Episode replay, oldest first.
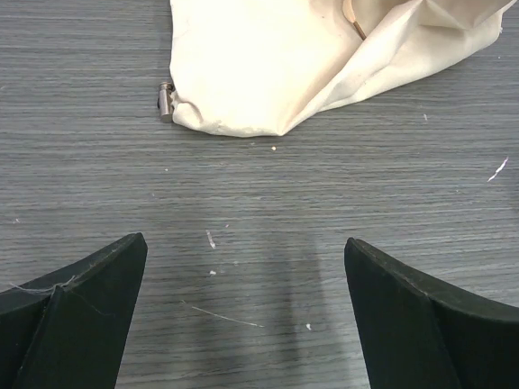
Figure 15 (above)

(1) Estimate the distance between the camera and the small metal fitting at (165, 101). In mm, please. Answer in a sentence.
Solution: The estimated depth of the small metal fitting at (165, 101) from the camera is 205mm.
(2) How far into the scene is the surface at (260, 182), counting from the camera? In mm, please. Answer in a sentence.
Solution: The distance from the camera to the surface at (260, 182) is 201mm.
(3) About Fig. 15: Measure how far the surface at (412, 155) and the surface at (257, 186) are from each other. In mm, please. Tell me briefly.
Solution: The surface at (412, 155) and the surface at (257, 186) are 99mm apart.
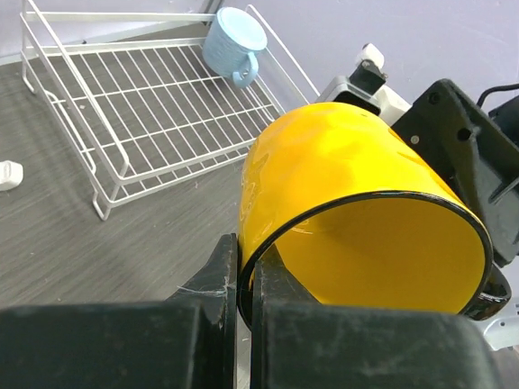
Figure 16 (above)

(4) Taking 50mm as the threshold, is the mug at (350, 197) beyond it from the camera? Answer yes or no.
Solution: yes
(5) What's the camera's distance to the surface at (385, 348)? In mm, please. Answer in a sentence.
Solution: In this image, the depth of the surface at (385, 348) is roughly 32mm.
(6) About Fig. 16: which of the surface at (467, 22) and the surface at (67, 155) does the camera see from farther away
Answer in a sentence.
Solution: Comparing the surface at (467, 22) with the surface at (67, 155), the object at greater depth is the surface at (467, 22).
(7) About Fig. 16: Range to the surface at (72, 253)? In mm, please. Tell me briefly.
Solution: Measured from the camera, the surface at (72, 253) is 418mm away.
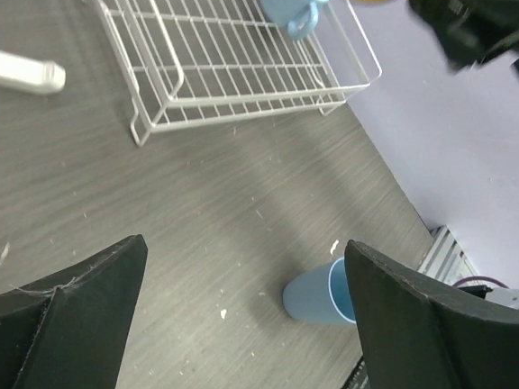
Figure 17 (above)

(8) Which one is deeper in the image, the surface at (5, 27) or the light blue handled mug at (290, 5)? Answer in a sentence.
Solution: Of the light blue handled mug at (290, 5) and the surface at (5, 27), the one sitting further away is the light blue handled mug at (290, 5).
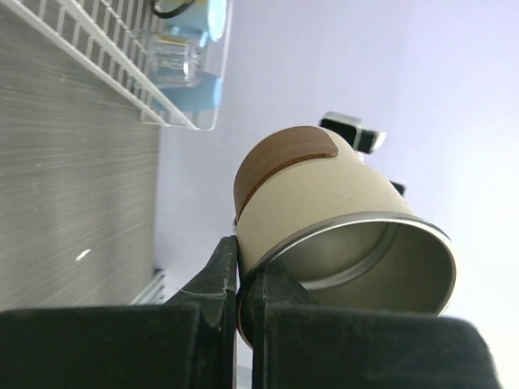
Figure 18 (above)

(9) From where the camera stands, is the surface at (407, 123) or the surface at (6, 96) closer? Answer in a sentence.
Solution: Between the surface at (407, 123) and the surface at (6, 96), the one more in the foreground is the surface at (6, 96).
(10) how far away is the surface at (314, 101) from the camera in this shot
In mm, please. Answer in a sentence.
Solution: The estimated depth of the surface at (314, 101) from the camera is 783mm.
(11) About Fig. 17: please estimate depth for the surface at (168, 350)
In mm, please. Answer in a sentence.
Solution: The distance from the camera to the surface at (168, 350) comes out to 374mm.
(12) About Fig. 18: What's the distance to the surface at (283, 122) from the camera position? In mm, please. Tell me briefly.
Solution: The surface at (283, 122) sits 797mm from the camera.
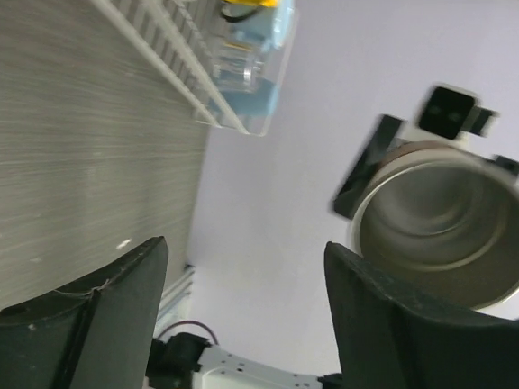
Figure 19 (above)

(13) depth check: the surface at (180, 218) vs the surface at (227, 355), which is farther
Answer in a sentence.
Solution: Seen from the camera, of the surface at (180, 218) and the surface at (227, 355) the further one is the surface at (180, 218).
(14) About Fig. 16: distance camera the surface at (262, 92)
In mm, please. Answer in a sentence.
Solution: Relative to the camera, the surface at (262, 92) sits at a depth of 796mm.
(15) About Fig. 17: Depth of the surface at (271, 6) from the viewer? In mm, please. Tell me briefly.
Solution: The camera is separated from the surface at (271, 6) by 624mm.
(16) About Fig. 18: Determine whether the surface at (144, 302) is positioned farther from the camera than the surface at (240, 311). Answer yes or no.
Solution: yes
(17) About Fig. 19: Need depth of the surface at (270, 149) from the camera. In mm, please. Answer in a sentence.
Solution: The surface at (270, 149) has a depth from the camera of 818mm.
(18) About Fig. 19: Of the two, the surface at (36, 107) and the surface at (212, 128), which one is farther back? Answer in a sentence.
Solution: Seen from the camera, of the surface at (36, 107) and the surface at (212, 128) the further one is the surface at (212, 128).
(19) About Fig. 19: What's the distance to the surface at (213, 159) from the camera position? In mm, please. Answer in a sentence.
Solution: Seen from the camera, the surface at (213, 159) lies at a depth of 846mm.
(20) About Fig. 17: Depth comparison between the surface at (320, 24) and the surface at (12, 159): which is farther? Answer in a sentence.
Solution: For the surface at (320, 24) versus the surface at (12, 159), the deeper object is the surface at (320, 24).
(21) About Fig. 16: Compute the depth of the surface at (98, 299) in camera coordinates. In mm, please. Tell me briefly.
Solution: The camera is separated from the surface at (98, 299) by 408mm.
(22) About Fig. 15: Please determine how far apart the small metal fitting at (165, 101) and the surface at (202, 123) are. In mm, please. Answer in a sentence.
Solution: The distance separating the small metal fitting at (165, 101) and the surface at (202, 123) is roughly 32mm.
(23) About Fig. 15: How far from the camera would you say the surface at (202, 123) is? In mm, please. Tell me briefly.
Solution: The depth of the surface at (202, 123) is 191mm.
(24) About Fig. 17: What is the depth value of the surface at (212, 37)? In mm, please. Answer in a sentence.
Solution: The range from the camera to the surface at (212, 37) is 596mm.
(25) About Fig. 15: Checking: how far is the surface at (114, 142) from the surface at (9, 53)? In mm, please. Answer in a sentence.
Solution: Measured in 3D, the distance from the surface at (114, 142) to the surface at (9, 53) is 92mm.
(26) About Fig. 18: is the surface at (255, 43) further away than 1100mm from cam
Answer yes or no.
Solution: no
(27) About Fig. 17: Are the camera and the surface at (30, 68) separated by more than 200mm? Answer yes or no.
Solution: yes
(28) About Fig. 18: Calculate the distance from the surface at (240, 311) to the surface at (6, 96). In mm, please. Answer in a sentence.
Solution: The distance from the surface at (240, 311) to the surface at (6, 96) is 363mm.
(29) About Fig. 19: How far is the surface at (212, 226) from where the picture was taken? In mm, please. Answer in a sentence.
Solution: In camera coordinates, the surface at (212, 226) has a depth of 873mm.
